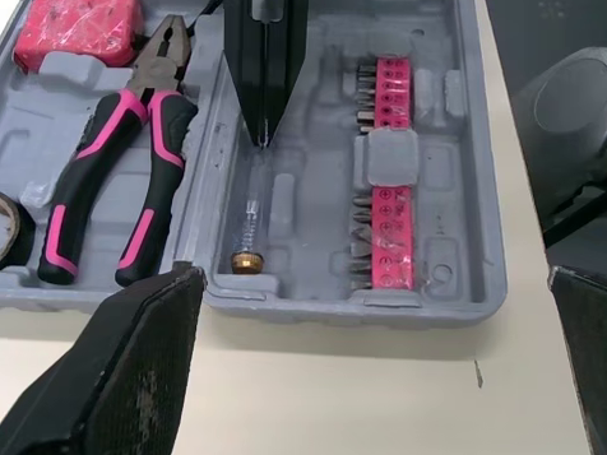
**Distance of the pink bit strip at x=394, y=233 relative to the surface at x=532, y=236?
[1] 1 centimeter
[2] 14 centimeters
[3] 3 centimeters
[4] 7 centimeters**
[4]

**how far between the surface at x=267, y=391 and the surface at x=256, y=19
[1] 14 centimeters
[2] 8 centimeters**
[1]

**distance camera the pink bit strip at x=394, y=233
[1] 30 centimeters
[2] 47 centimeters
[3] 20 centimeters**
[3]

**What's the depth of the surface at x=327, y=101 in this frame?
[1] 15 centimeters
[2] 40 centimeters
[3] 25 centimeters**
[3]

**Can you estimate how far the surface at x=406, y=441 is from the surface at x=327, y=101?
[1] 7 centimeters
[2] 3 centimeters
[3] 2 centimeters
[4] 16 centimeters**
[4]

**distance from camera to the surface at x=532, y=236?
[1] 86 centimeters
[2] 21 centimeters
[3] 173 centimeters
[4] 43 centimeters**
[2]

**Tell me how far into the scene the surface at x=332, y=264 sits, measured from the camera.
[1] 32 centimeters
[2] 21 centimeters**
[2]

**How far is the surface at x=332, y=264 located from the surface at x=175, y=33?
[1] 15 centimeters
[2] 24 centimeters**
[1]

